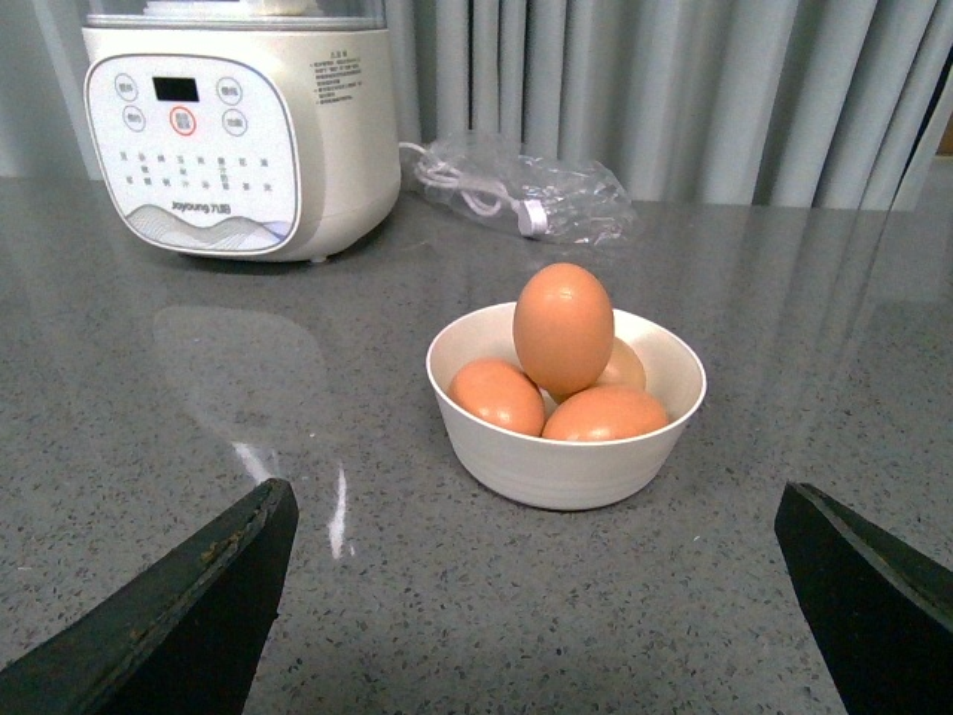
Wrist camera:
Query: Advance the TCP 20 centimetres along its approach direction: would it remain short of the white bowl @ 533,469?
Result: nope
Query: Would moving the gripper 30 centimetres in its pointing direction leave it still before the egg @ 563,321?
Result: nope
Query: In this picture, the white bowl is left of the gripper or right? Tell me briefly.
Result: It's right for the white bowl.
